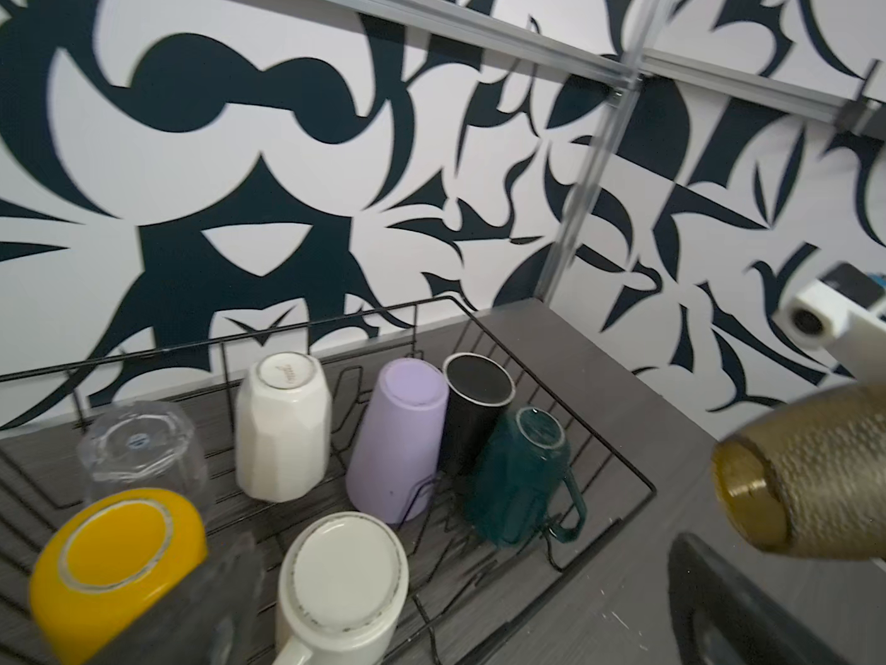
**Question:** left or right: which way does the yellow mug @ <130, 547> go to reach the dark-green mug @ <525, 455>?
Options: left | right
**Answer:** right

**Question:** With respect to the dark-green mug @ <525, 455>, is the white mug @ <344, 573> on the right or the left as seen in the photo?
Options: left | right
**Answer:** left

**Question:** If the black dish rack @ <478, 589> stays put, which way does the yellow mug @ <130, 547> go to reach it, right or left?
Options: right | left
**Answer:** right

